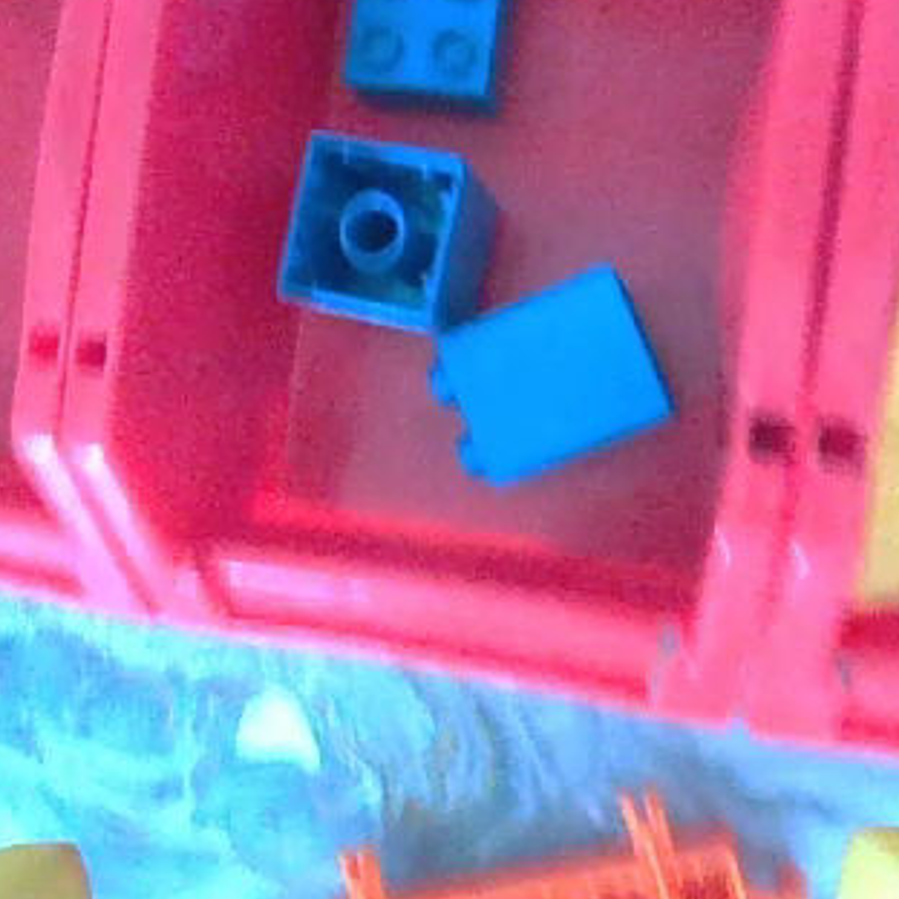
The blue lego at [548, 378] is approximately 38 millimetres in width.
